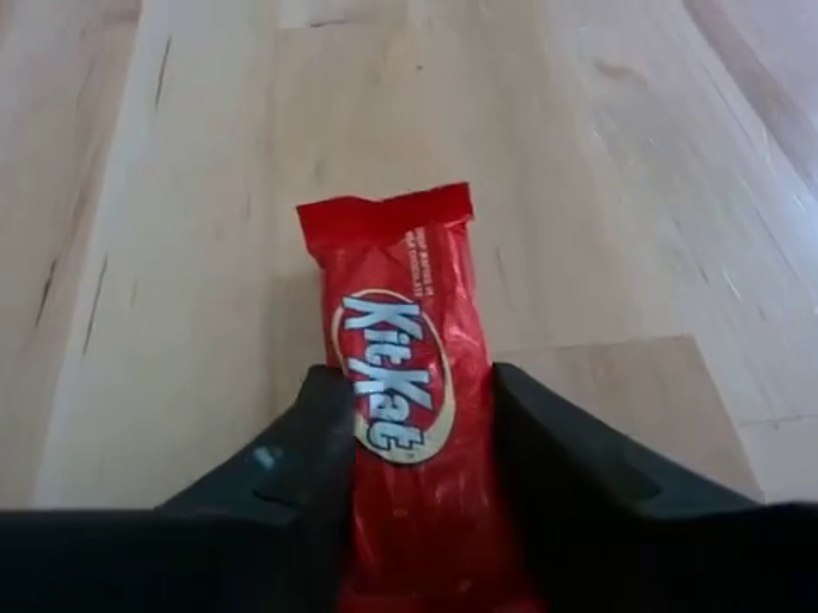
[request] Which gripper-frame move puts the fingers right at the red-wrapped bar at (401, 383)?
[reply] Seen from the gripper's frame, the fingertips reach the red-wrapped bar at (401, 383) by moving 7 millimetres left, 15 millimetres up and 22 millimetres back.
